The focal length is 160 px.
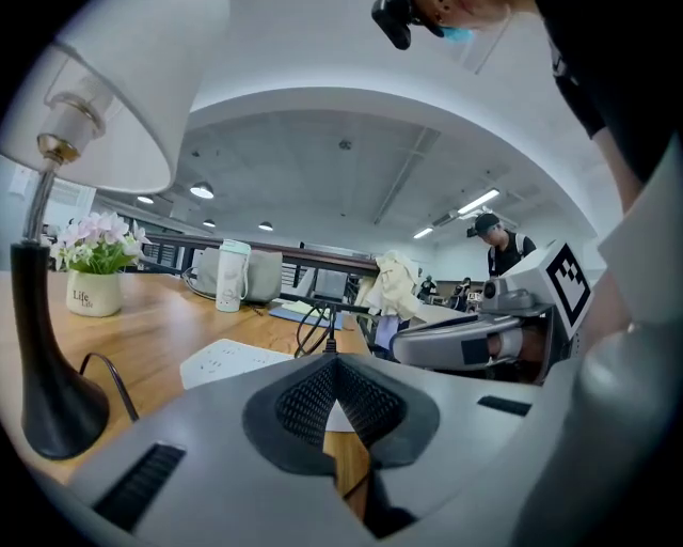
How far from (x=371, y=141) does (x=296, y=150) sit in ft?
5.081

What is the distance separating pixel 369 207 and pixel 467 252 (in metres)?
3.611

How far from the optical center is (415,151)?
237.7 cm

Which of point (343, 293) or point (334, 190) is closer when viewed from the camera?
point (334, 190)

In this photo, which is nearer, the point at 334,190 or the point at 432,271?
the point at 334,190

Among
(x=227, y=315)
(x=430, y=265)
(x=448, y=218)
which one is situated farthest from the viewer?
(x=430, y=265)

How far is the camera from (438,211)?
4176 millimetres

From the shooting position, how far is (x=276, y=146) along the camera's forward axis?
106.84 inches

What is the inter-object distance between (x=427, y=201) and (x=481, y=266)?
8.577 ft

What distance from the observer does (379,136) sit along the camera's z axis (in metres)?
2.279

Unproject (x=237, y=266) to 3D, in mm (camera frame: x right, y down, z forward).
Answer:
(-270, -19, 382)

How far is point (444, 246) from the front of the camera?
5.638m

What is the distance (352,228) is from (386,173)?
99.42 inches

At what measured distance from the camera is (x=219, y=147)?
2.518m

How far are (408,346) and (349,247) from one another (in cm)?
583.0

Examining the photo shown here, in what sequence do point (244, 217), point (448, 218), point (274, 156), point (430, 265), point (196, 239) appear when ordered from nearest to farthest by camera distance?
point (196, 239)
point (274, 156)
point (448, 218)
point (244, 217)
point (430, 265)

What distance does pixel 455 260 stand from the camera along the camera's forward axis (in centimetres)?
508.2

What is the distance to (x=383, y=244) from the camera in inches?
228.42

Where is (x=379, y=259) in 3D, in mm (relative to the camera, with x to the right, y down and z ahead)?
(178, -66, 714)

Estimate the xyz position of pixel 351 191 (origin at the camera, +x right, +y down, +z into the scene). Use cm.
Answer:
(31.5, -223.7, 410.3)

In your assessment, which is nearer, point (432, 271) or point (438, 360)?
point (438, 360)

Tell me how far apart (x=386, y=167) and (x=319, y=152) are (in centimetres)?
145.0

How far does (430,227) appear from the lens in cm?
473.1
